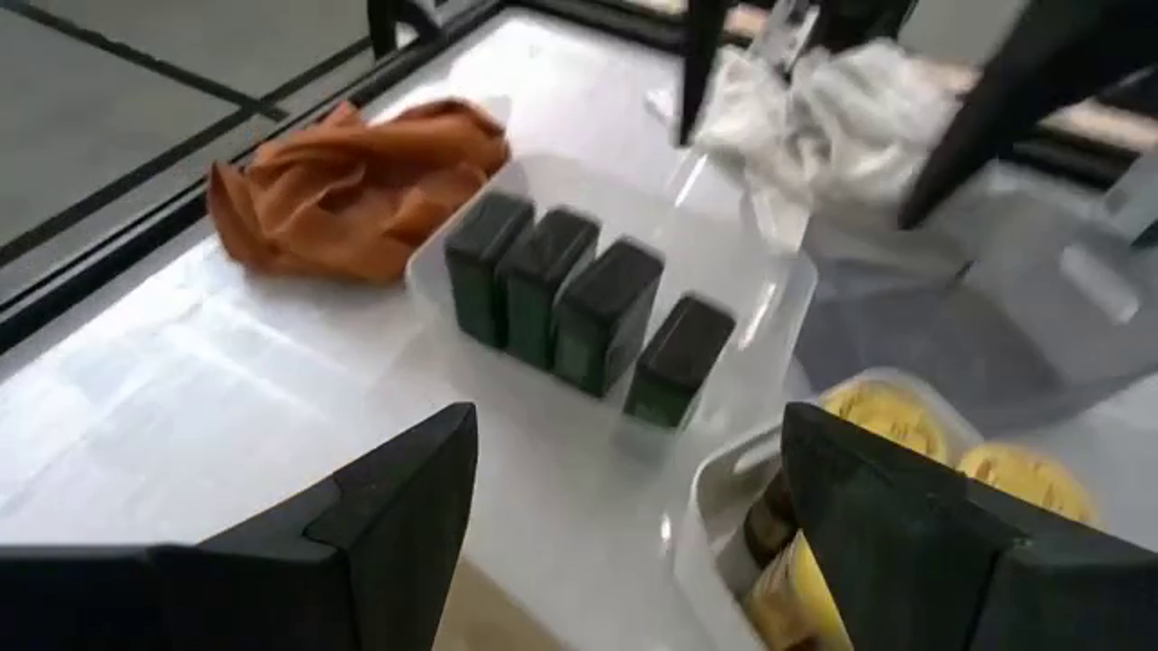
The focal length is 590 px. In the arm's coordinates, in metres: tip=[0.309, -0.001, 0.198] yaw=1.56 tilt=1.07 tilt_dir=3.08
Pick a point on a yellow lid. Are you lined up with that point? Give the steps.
Yellow lid: at (1006, 467)
Where the gripper would land if lowered vertically: below the picture
Offset right in the picture ≈ 0.157 m
Offset up in the picture ≈ 0.048 m
Picture right, in the arm's axes = (cos(yaw), sin(yaw)) = (cos(1.56), sin(1.56)) = (0.011, 1.000)
Picture up, in the arm's axes = (-sin(yaw), cos(yaw)) = (-1.000, 0.011)
Move = offset right × picture right + offset up × picture up = 0.157 × (0.011, 1.000) + 0.048 × (-1.000, 0.011) = (-0.046, 0.158) m
Target = tip + move = (0.309, -0.001) + (-0.046, 0.158) = (0.263, 0.157) m
Distance to move = √((-0.046)² + 0.158²) = 0.165 m
Lined up (within 0.02 m)? 0.165 ≥ 0.02, so no
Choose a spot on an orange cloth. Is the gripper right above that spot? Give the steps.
Orange cloth: at (348, 188)
Where the gripper would land if lowered vertically: below the picture
Offset right in the picture ≈ -0.154 m
Offset up in the picture ≈ 0.265 m
Picture right, in the arm's axes = (cos(yaw), sin(yaw)) = (cos(1.56), sin(1.56)) = (0.011, 1.000)
Picture up, in the arm's axes = (-sin(yaw), cos(yaw)) = (-1.000, 0.011)
Move = offset right × picture right + offset up × picture up = -0.154 × (0.011, 1.000) + 0.265 × (-1.000, 0.011) = (-0.267, -0.151) m
Target = tip + move = (0.309, -0.001) + (-0.267, -0.151) = (0.042, -0.152) m
Distance to move = √((-0.267)² + (-0.151)²) = 0.307 m
Lined up (within 0.02 m)? 0.307 ≥ 0.02, so no
